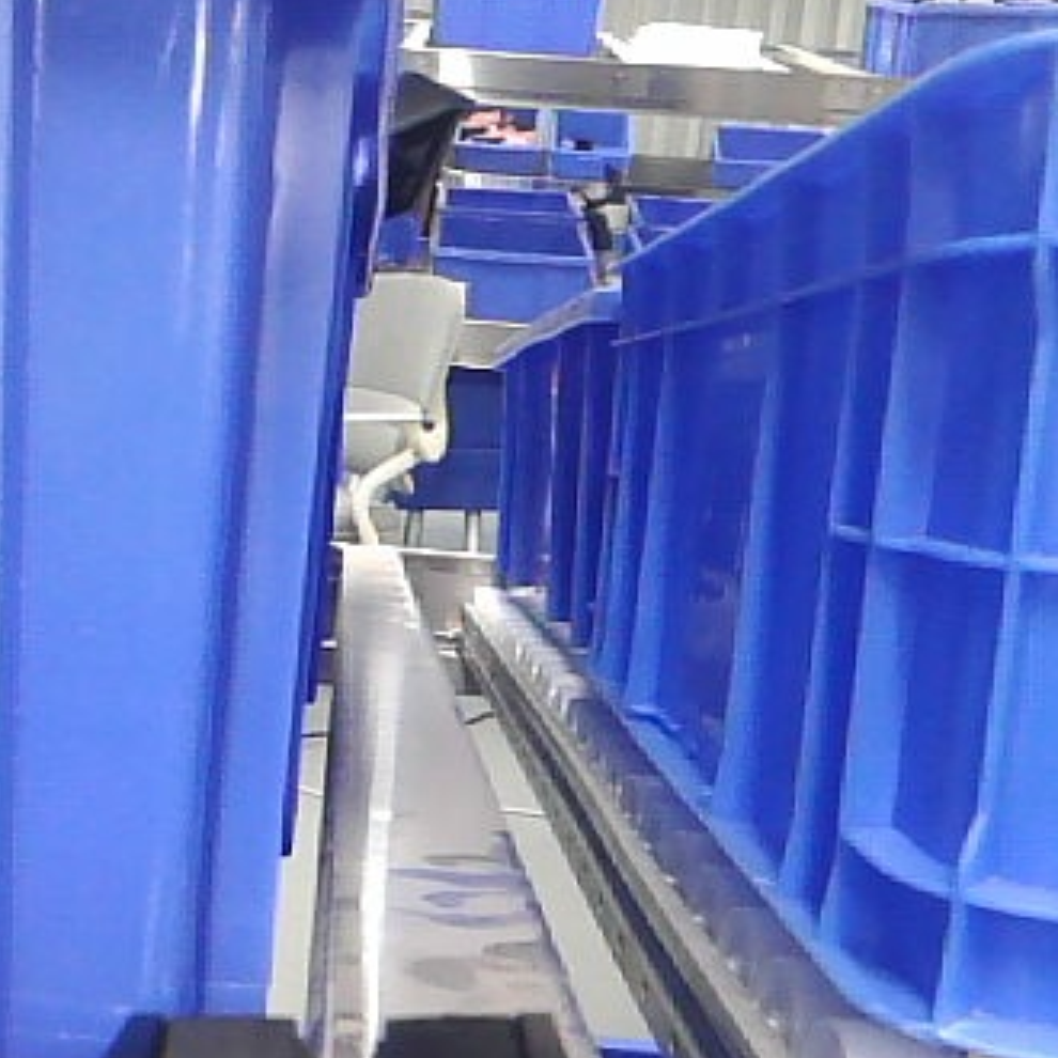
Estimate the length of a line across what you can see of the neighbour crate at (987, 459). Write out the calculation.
True size ≈ 16.1 cm
Edges: (987, 49), (987, 1049)
Size in the image = 1049 − 49 = 1000 px
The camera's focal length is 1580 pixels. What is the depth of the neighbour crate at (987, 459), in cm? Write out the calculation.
Distance = focal length × true size / size in the image = 1580 × 16.1 / 1000 = 25.4 cm
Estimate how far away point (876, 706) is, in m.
0.297
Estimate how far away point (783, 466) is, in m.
0.367
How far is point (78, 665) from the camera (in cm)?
21.8
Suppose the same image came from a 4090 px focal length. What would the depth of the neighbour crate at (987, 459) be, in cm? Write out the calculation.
Distance = focal length × true size / size in the image = 4090 × 16.1 / 1000 = 65.8 cm
